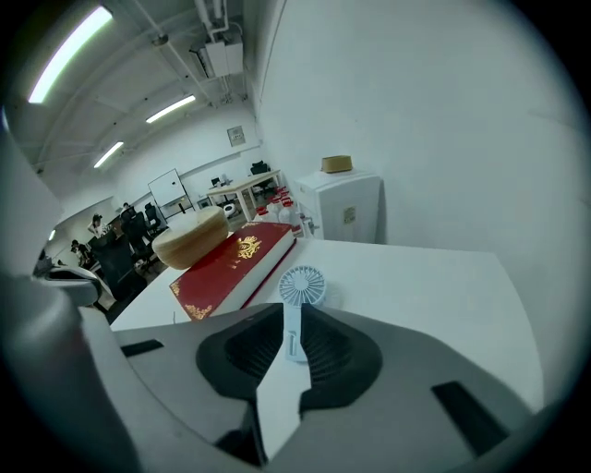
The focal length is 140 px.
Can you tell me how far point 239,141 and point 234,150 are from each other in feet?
1.007

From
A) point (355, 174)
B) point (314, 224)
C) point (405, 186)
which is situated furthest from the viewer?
point (314, 224)

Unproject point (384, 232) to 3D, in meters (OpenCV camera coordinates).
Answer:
(0.411, -0.005, 0.592)

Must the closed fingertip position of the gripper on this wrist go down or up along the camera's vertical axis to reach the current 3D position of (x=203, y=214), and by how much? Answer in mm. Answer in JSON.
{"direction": "up", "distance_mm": 108}

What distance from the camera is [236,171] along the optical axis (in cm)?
406.2

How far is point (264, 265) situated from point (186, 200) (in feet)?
16.845

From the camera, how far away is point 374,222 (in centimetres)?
59.7

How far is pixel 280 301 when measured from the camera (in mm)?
224

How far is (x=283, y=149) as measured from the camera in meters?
1.751

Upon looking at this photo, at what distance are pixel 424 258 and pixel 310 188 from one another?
400 millimetres

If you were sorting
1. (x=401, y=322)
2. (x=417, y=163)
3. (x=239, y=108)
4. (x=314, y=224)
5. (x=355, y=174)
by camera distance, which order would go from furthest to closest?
1. (x=239, y=108)
2. (x=314, y=224)
3. (x=355, y=174)
4. (x=417, y=163)
5. (x=401, y=322)

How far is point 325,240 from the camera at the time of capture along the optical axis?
0.340m

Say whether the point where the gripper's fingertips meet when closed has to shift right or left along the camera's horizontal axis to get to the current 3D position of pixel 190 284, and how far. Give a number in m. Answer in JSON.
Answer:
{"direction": "left", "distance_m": 0.205}

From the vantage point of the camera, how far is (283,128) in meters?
1.456

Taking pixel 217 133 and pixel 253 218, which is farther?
pixel 217 133

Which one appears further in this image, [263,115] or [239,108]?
[239,108]

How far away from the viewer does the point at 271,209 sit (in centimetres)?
169.8

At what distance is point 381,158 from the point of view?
0.458 m

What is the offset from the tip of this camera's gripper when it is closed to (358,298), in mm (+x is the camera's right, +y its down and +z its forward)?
(104, 49, 90)

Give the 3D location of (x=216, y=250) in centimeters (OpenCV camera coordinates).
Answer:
(-20.4, 4.4, 32.7)

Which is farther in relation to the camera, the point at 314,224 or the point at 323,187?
the point at 314,224

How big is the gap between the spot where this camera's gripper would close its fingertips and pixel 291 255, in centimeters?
21.4

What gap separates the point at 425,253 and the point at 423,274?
0.207 ft

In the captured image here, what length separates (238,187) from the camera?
1.808 m

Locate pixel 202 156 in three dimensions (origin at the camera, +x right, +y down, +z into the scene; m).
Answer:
(-2.881, -2.361, 3.510)

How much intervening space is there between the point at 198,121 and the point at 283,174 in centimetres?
356.2

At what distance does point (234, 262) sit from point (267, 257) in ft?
0.231
